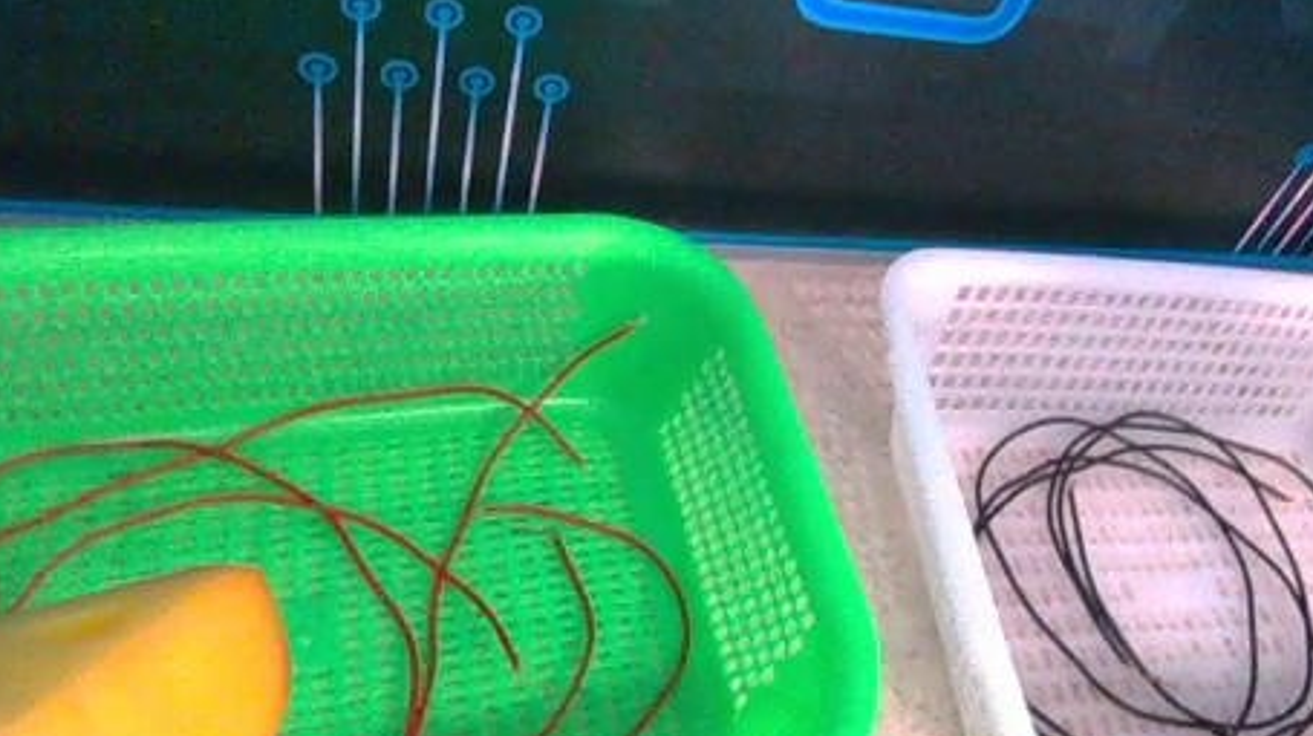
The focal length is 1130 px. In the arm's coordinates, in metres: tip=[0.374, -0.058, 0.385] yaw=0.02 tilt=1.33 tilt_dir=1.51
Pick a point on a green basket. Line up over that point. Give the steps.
Green basket: at (105, 333)
Going straight down, the gripper lands: below the image
Error right in the image ≈ -0.199 m
Error up in the image ≈ 0.243 m
Image right, in the arm's axes = (cos(yaw), sin(yaw)) = (cos(0.02), sin(0.02)) = (1.000, 0.020)
Image up, in the arm's axes = (-sin(yaw), cos(yaw)) = (-0.020, 1.000)
Move = error right × image right + error up × image up = -0.199 × (1.000, 0.020) + 0.243 × (-0.020, 1.000) = (-0.204, 0.239) m
Target = tip + move = (0.374, -0.058) + (-0.204, 0.239) = (0.170, 0.181) m
Distance to move = √((-0.204)² + 0.239²) = 0.314 m
Lined up before the move (within 0.02 m)? 0.314 ≥ 0.02, so no
